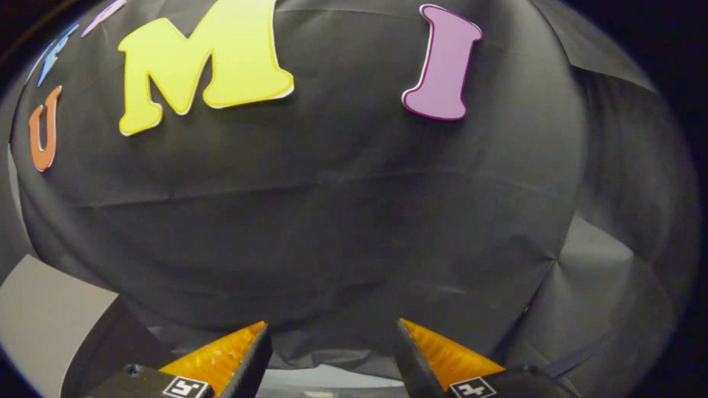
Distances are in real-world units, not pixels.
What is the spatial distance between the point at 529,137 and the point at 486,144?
111mm

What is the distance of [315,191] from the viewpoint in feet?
1.376

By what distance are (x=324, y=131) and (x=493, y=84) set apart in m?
0.343

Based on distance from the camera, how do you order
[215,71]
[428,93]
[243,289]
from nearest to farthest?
1. [215,71]
2. [428,93]
3. [243,289]

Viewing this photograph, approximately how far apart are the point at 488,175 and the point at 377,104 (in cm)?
26.6

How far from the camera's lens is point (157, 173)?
1.129 feet

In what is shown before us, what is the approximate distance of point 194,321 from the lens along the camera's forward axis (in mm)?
497

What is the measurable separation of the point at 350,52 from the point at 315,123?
0.146m

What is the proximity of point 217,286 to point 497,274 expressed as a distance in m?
0.662

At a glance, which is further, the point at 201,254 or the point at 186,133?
the point at 201,254

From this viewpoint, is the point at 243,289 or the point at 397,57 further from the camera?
the point at 243,289

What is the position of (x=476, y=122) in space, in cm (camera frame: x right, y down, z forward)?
(22.8, -17.1, 40.2)

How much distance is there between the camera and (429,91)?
1.198 ft

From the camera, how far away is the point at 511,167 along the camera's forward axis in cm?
42.8

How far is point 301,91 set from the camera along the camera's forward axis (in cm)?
33.1

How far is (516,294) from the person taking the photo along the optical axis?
1.549ft

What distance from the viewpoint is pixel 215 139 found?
34.2cm

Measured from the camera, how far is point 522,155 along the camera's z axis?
416 mm

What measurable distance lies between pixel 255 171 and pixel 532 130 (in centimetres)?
54.1

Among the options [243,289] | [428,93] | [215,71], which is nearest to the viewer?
[215,71]

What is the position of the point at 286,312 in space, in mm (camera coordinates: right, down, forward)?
(-163, 313, 526)

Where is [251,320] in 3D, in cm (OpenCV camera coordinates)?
(-26.0, 35.0, 51.8)

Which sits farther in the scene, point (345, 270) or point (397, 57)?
point (345, 270)
